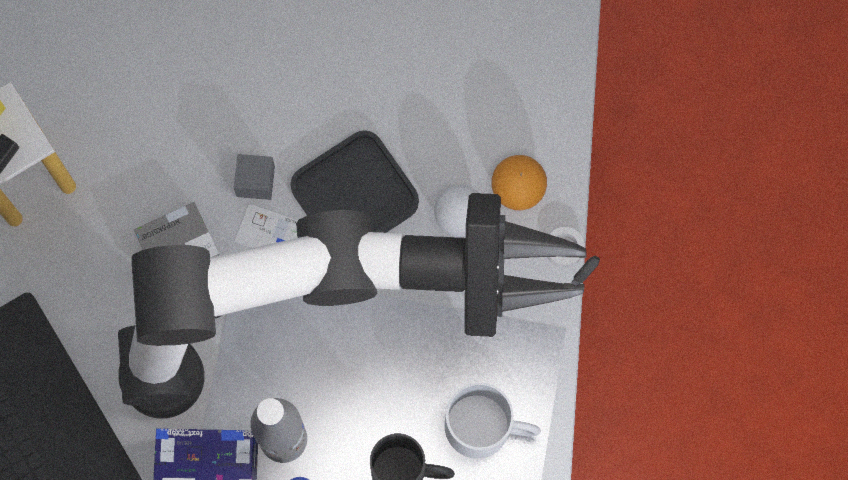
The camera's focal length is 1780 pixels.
The range from the camera to the ball at column 453, row 209 is 7.4 feet.
The tray at column 357, row 182 has a depth from the camera of 7.6 feet.
The picture puts the spot at pixel column 169, row 240 at a depth of 7.4 feet.
The spot at pixel column 312, row 45 lies at roughly 7.7 feet from the camera.
